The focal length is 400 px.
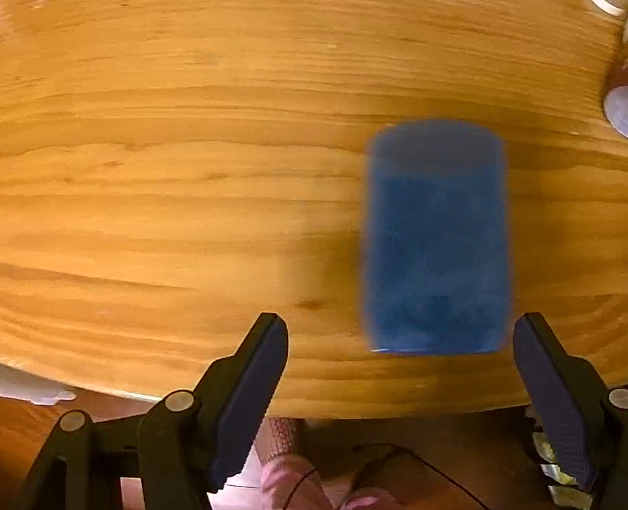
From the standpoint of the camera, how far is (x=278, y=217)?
215 mm

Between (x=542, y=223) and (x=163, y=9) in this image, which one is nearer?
(x=542, y=223)

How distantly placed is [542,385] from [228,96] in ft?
0.752

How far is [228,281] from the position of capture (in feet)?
0.673

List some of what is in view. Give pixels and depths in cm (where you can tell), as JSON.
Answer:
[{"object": "wooden table", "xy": [148, 120], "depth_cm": 23.0}, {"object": "blue translucent cup", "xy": [436, 237]}]

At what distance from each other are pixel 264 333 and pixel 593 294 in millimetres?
208

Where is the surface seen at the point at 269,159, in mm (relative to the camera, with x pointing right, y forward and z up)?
(-26, 224, 53)

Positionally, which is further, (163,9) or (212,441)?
(163,9)

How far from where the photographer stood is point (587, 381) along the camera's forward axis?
7.2 cm

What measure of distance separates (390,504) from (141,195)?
28.75 inches

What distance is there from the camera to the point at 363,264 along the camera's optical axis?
209 millimetres

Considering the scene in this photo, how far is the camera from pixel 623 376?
7.49 inches

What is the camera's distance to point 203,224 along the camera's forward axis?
0.213 metres

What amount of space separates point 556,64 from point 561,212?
0.140 m

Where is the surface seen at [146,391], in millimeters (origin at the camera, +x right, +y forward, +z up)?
(-90, 189, -71)

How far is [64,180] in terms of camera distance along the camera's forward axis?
0.218 meters

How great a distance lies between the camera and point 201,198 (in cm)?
21.7

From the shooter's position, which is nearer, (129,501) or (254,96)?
(254,96)
